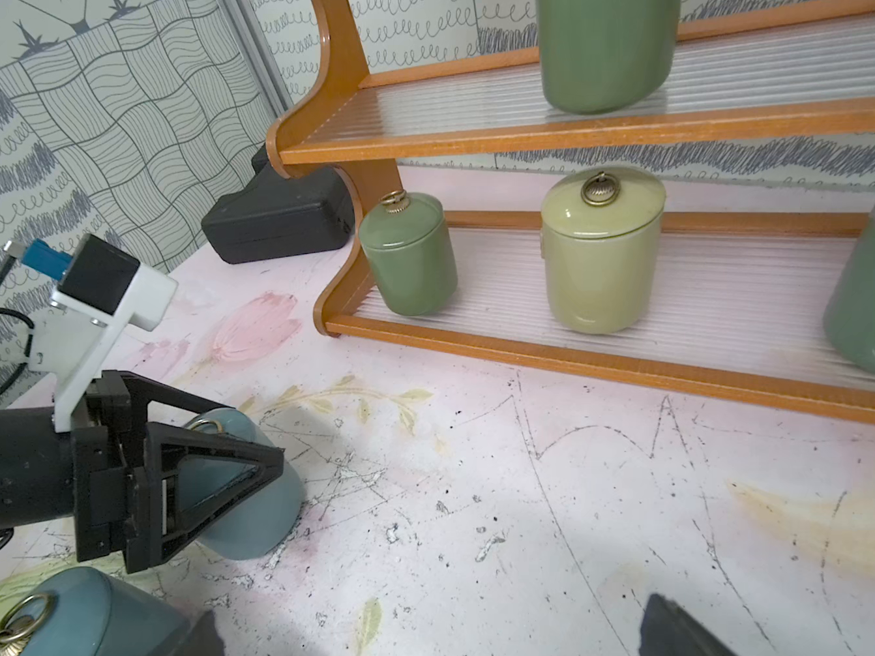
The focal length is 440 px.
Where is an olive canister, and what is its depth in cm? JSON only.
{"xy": [602, 208], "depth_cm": 28.0}
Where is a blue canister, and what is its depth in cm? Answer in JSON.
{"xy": [259, 523], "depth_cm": 29.2}
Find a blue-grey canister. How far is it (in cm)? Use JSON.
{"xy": [76, 635], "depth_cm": 22.1}
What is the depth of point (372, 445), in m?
0.349
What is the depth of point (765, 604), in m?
0.223
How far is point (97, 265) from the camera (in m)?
0.217
